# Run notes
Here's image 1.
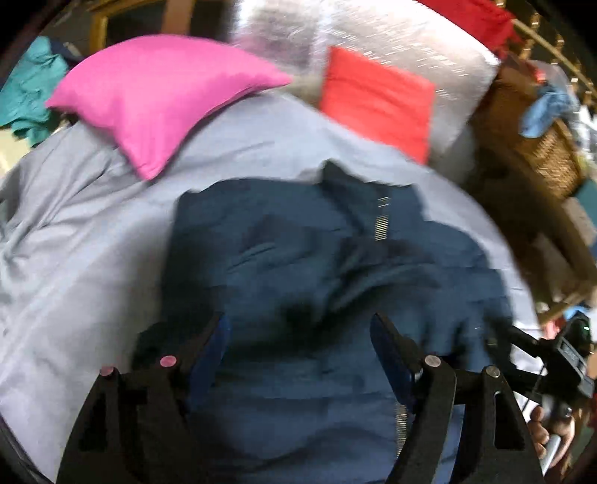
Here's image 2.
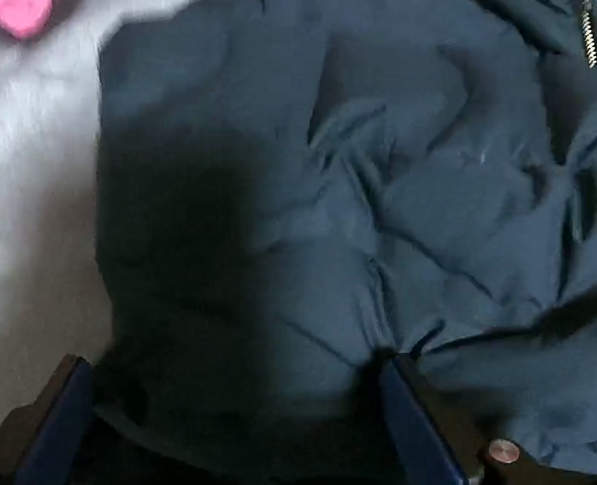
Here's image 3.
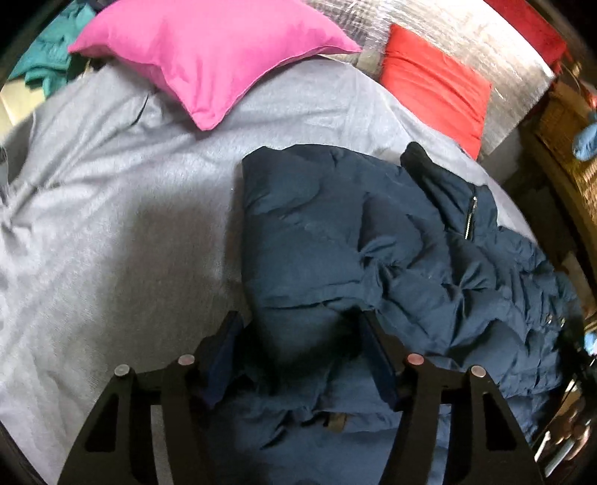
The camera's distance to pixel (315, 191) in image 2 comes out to 12.4 cm.
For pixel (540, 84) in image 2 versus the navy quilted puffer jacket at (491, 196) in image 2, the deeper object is pixel (540, 84) in image 2.
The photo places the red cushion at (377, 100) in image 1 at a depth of 54.1 cm.
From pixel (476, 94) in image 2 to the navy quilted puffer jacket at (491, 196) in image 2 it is 4.7 cm.
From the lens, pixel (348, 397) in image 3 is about 9.7 cm away.
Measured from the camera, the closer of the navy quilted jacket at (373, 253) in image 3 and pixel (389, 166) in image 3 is the navy quilted jacket at (373, 253) in image 3.
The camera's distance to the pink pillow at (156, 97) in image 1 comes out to 19.8 cm.
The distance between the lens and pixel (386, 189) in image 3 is 19.8 cm.
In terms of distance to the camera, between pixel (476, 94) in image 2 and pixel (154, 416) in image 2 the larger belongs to pixel (476, 94) in image 2.
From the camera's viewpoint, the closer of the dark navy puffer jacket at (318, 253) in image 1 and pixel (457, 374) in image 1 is pixel (457, 374) in image 1.
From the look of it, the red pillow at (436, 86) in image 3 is 41.7 cm from the camera.
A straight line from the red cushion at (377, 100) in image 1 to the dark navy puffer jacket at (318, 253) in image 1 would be 61.6 cm long.
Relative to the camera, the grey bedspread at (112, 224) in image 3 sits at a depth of 13.5 cm.
